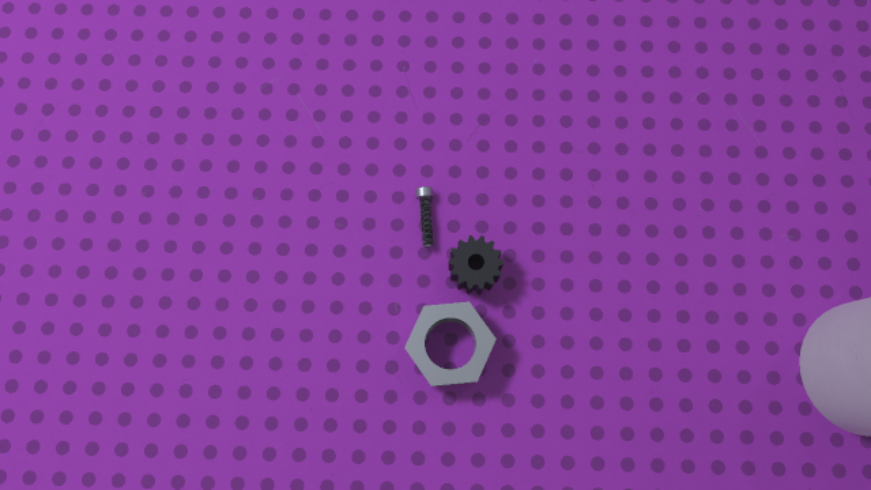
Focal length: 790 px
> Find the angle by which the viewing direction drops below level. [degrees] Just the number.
79
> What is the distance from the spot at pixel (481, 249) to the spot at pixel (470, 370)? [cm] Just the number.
6
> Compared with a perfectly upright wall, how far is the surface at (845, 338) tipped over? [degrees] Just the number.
0
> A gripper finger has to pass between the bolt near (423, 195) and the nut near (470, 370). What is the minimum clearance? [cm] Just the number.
3
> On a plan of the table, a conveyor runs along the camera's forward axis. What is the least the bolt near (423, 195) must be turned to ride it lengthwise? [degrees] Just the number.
1
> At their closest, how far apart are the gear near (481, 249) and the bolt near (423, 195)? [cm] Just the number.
1
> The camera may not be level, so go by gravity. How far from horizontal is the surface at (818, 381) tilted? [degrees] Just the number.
90
